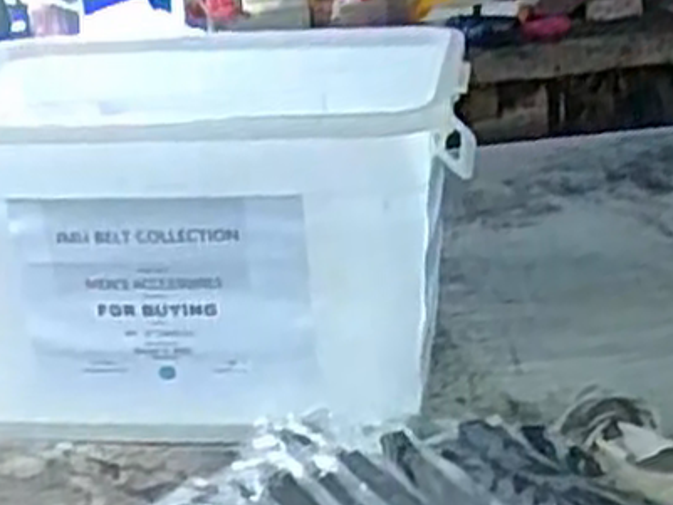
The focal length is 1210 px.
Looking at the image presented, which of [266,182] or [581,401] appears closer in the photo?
[266,182]

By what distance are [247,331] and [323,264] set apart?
0.11 metres

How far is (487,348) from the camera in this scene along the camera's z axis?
1.47 meters

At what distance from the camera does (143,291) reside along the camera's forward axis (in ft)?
4.04

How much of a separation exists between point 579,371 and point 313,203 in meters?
0.43

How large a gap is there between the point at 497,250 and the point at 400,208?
0.70 metres

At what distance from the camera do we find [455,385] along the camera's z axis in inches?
54.58

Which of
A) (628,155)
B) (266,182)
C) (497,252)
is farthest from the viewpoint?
(628,155)

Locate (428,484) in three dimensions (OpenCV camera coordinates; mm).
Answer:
(80, 201, 1058)

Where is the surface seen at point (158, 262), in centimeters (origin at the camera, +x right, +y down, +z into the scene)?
(-17.6, 1.0, 121.2)

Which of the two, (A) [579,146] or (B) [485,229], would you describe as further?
(A) [579,146]

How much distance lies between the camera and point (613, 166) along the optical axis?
86.21 inches

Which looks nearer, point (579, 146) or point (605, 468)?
point (605, 468)

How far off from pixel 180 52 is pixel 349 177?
0.44 metres

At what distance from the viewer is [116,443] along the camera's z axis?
1.29 m

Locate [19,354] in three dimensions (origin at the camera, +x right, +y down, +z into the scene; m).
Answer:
(-0.326, 0.105, 1.268)

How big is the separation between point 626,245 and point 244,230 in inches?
32.82

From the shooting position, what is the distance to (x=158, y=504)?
1.18 meters

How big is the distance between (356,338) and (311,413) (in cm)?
9.7

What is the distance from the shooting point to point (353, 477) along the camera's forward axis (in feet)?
3.57

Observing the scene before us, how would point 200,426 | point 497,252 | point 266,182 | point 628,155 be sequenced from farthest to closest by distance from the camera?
point 628,155 → point 497,252 → point 200,426 → point 266,182

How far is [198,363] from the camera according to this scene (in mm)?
1258

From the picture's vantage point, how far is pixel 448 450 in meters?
1.14
